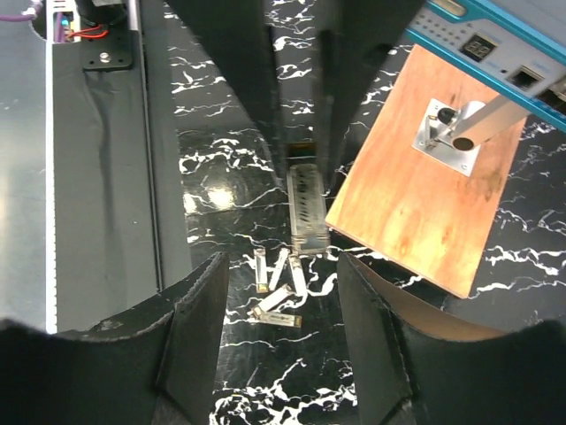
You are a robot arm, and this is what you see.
Q1. What distance is the wooden board at (416, 189) from the camera at? Answer in millimeters. Return JSON.
A1. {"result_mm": 506}

Q2. What distance is point (140, 318) from the camera at? Answer in millimeters. Return JSON.
A2. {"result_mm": 80}

Q3. What distance is point (533, 307) from the camera at? Answer in millimeters. Return JSON.
A3. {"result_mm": 493}

Q4. What distance is point (341, 37) from the camera at? Answer in millimeters. Return JSON.
A4. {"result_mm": 87}

Q5. What distance is point (379, 295) from the camera at? Answer in millimeters. Return JSON.
A5. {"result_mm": 96}

Q6. What distance is point (493, 312) from the camera at? Answer in millimeters. Return JSON.
A6. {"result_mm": 484}

Q7. Could you work out the distance between point (456, 126) and the wooden board at (416, 189)? Answer in millimeters. Return JSON.
A7. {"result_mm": 102}

